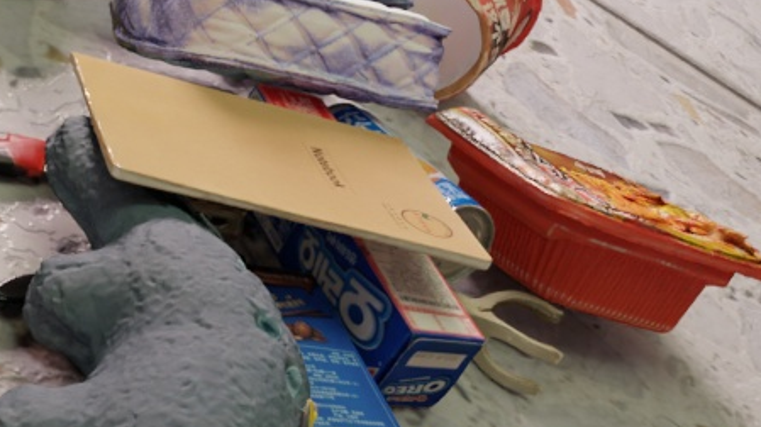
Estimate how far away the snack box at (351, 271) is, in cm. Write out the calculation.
Opposite edges: (254, 90), (455, 383)
Actual span ≈ 20.0 cm
Span in pixels = √((455 - 254)² + (383 - 90)²) = 355 px
Focal length ≈ 1560 px
Depth = focal length · actual span / span in pixels = 1560 · 20.0 / 355 = 87.9 cm
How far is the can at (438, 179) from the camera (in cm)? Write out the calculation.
Opposite edges: (346, 100), (467, 273)
Actual span ≈ 12.6 cm
Span in pixels = √((467 - 346)² + (273 - 100)²) = 211 px
Depth = focal length · actual span / span in pixels = 1560 · 12.6 / 211 = 93.2 cm
